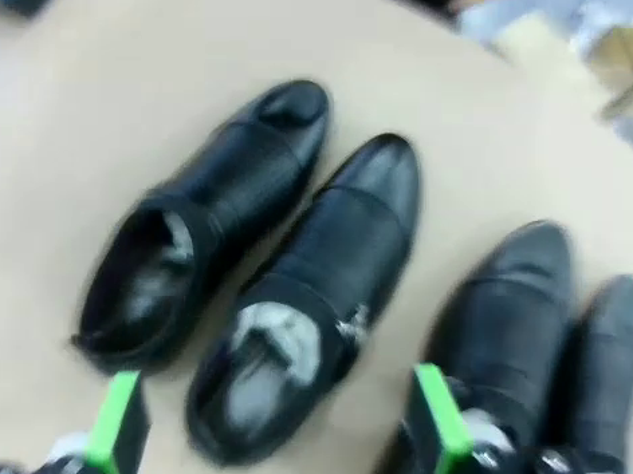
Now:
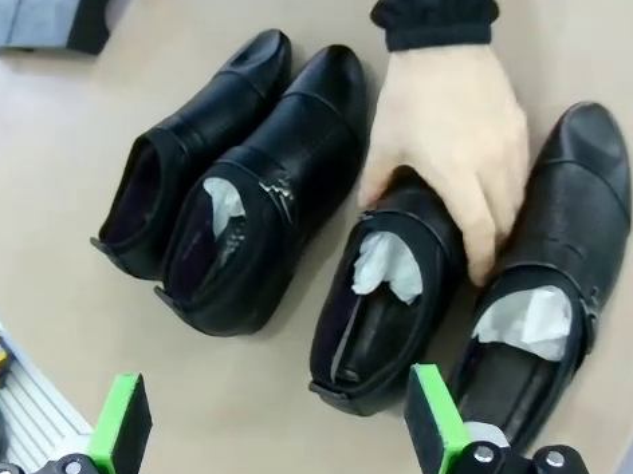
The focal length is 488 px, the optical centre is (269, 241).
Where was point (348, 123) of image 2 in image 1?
[406, 240]
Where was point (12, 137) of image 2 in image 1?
out of view
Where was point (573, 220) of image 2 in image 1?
[613, 398]
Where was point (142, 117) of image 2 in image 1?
[100, 130]
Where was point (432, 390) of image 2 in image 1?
on the gripper
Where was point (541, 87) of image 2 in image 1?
[581, 238]
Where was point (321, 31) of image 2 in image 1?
[363, 96]
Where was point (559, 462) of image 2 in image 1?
on the gripper
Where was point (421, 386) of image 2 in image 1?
on the gripper
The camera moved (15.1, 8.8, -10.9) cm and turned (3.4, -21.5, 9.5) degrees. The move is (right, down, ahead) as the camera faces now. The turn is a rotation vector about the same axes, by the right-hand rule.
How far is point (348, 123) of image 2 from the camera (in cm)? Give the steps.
Match in image 1: (406, 240)
Lens distortion: small
Corrected for the turn = (406, 240) rotated by (-3.4, 21.5, -9.5) degrees = (638, 227)
Parallax in x = 638 − 348 = 290 px
Pixels from centre = 638 − 269 = 369 px
Depth = (focal length × move right − pixels from centre × move ahead) / parallax = (488 × 15.1 − 369 × (-10.9)) / 290 = (7368.8 − (-4022.1)) / 290 = 11390.9 / 290 = 39.3 cm
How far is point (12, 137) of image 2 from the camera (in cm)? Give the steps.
Match in image 1: out of view, so can't triangulate
Depth ≈ 71.8 cm
